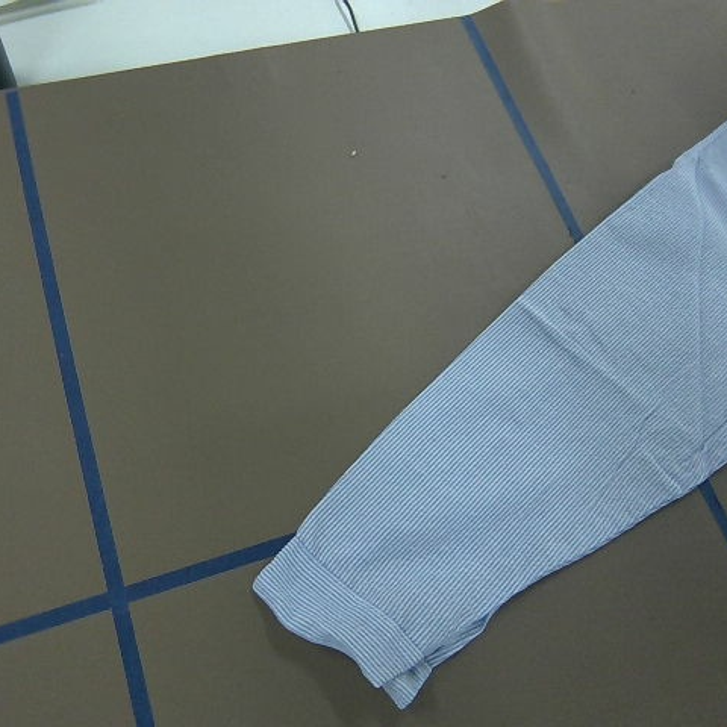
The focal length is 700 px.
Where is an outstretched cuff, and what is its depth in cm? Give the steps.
Pixel: (353, 636)
Edges: (270, 564), (417, 690)
Apparent span = sqrt((417 - 270)**2 + (690 - 564)**2) = 194 px
Physical span ~ 11.4 cm
Depth = focal length * physical span / apparent span = 700 * 11.4 / 194 = 41.1 cm
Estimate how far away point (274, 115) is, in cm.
57.4
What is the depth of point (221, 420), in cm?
47.4
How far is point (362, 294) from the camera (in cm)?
52.1
